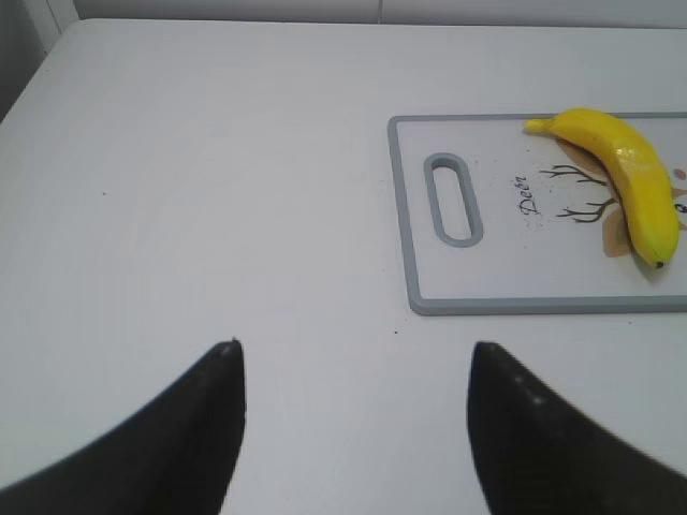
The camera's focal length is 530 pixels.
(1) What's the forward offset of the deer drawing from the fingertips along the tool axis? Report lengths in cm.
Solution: It's 37.2 centimeters.
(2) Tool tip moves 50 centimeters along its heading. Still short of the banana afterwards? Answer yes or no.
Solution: no
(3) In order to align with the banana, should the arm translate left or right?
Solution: Right, I think.
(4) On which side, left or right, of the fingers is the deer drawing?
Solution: My answer: right.
